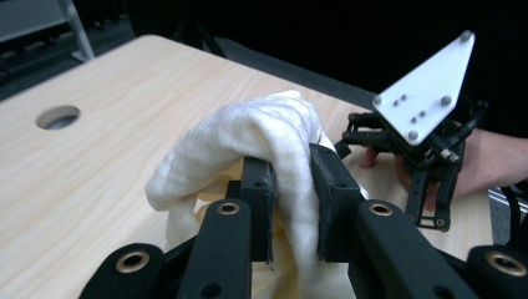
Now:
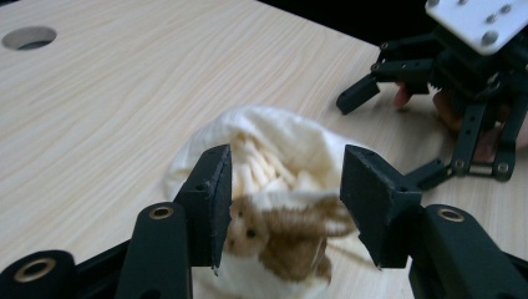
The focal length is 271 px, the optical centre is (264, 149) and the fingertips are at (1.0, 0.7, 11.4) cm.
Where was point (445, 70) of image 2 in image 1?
[396, 142]
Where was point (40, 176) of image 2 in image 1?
[79, 244]
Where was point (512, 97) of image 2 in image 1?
[445, 166]
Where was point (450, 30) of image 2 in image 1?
[389, 123]
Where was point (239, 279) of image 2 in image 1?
out of view
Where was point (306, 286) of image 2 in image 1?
out of view
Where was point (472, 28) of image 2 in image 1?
[402, 125]
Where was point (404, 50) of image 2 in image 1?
[367, 121]
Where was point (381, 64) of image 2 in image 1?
[350, 132]
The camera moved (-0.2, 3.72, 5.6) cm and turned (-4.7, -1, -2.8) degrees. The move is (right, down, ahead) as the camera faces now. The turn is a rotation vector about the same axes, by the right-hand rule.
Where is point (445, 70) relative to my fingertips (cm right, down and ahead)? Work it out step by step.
In image 1: (396, 142)
Lens distortion: small
Corrected for the turn = (396, 142) rotated by (4.7, 1, 2.8) degrees = (403, 126)
Shift in y = 126 − 70 = 56 px
Pixels from centre = 126 − 149 = -23 px
Depth = (focal length × move down − pixels from centre × move ahead) ÷ shift = (271 × 3.72 − (-23) × 5.6) ÷ 56 = (1008.12 − (-128.8)) ÷ 56 = 1136.92 ÷ 56 = 20.3 cm
Right of the camera ≈ 13.7 cm
Down from the camera ≈ -6.0 cm
Offset = (right, down, depth) − fingertips = (13.7, -6.0, 20.3) − (1.0, 0.7, 11.4) = (12.7, -6.7, 8.9) cm
Between the fingers? no
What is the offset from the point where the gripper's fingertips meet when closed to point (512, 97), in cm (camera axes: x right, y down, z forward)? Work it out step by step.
In image 1: (445, 166)
Lens distortion: small
Corrected for the turn = (445, 166) rotated by (4.7, 1, 2.8) degrees = (451, 153)
Shift in x = 451 − 512 = -61 px
Pixels from centre = 451 − 264 = 187 px
Depth = (focal length × move right − pixels from centre × move ahead) ÷ shift = (271 × (-0.2) − 187 × 5.6) ÷ (-61) = (-54.2 − 1047.2) ÷ (-61) = -1101.4 ÷ (-61) = 18.1 cm
Right of the camera = (x − centre x) × depth ÷ focal length = (512 − 264) × 18.1 ÷ 271 = 16.6 cm
Down from the camera = (y − centre y) × depth ÷ focal length = (97 − 149) × 18.1 ÷ 271 = -3.5 cm
Offset = (right, down, depth) − fingertips = (16.6, -3.5, 18.1) − (1.0, 0.7, 11.4) = (15.6, -4.2, 6.7) cm
Between the fingers? no
